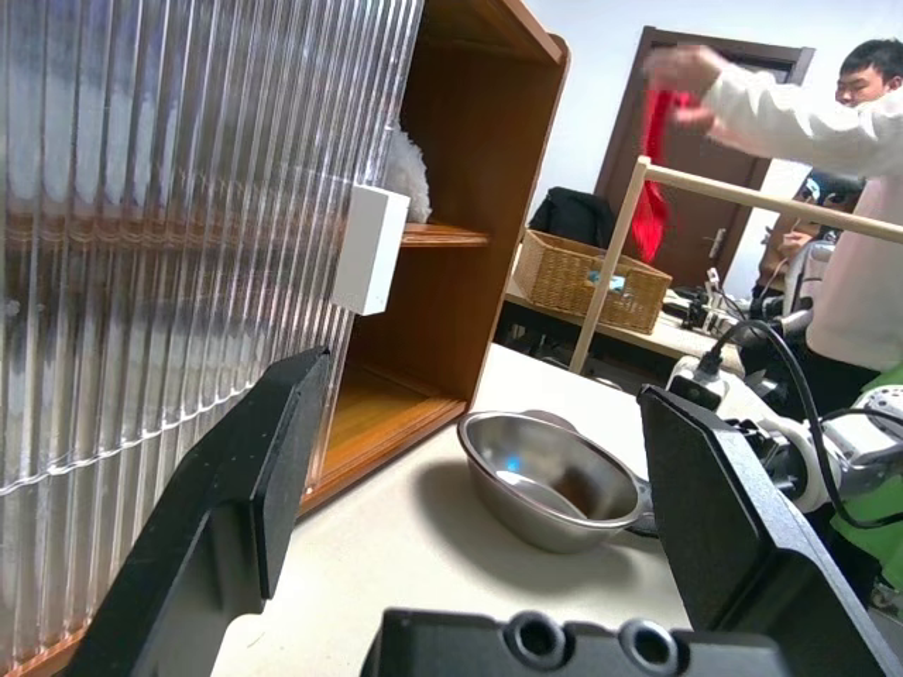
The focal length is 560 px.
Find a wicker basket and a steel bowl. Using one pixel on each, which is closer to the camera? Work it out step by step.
Wicker basket: at (553, 268), depth ≈ 114.1 cm
Steel bowl: at (546, 480), depth ≈ 45.2 cm
Depths: 45.2 < 114.1
Answer: steel bowl
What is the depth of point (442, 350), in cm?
52.8
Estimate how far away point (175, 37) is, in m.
0.165
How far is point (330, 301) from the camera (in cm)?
28.1
